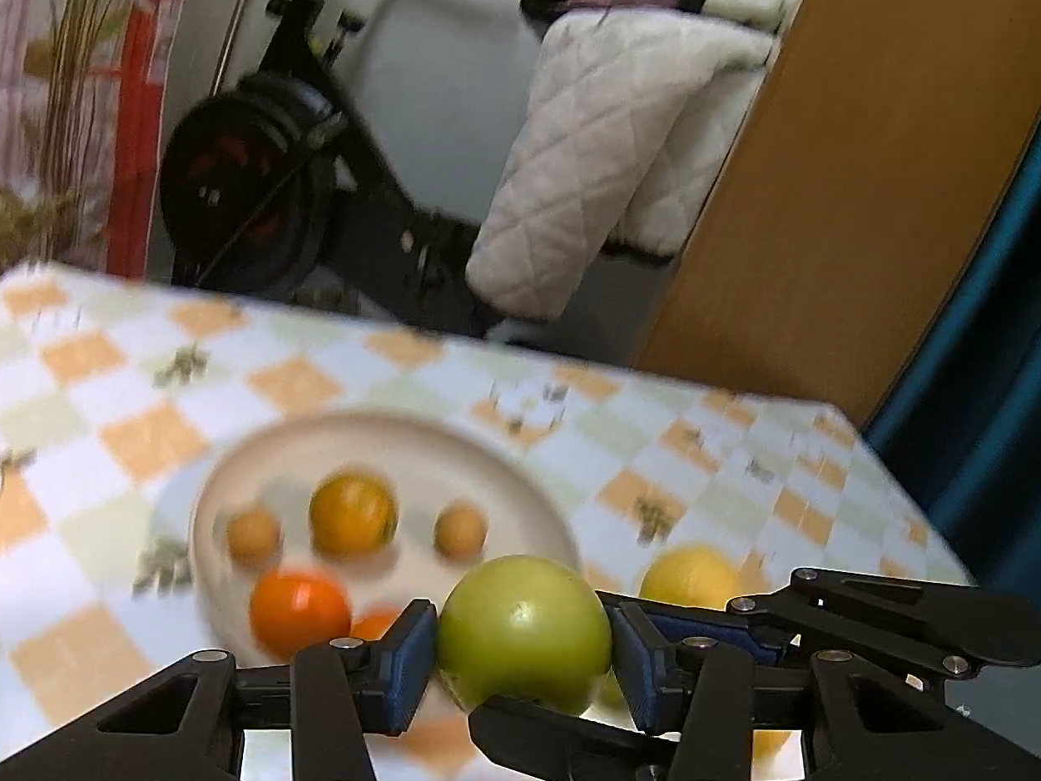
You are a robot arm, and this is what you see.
83 millimeters wide hole, the yellow fruit located at (352, 511) pass or not
Return a boolean.
Answer: True
Give the depth of the beige plate located at (278, 466) relative to the camera. I need it in mm.
Answer: 318 millimeters.
how far the green apple located at (523, 628) from the quilted white cover located at (639, 98)
I need it in mm.
Answer: 775 millimeters.
Which is nearest the camera out of the green apple located at (523, 628) and the yellow fruit located at (352, 511)?
Answer: The green apple.
